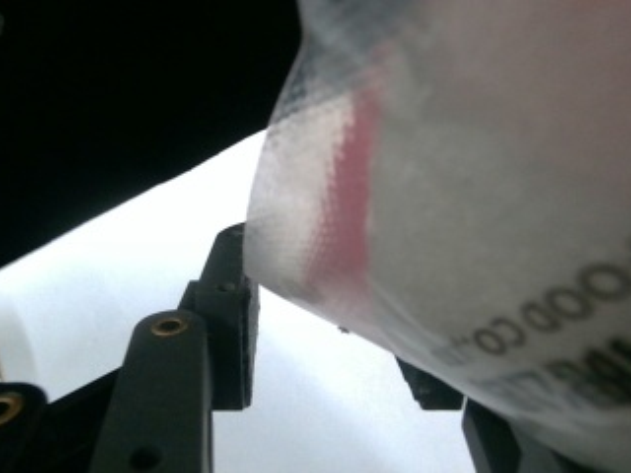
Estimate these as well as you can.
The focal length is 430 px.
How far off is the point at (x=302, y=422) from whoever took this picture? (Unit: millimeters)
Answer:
229 mm
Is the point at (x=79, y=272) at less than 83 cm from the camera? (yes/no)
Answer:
yes
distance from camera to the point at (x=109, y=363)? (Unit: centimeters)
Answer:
27.6 cm
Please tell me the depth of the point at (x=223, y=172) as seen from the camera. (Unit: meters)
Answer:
0.428 m
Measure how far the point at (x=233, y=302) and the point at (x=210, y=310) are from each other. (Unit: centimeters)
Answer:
0.5 cm
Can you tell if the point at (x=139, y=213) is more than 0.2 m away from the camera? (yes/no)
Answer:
yes
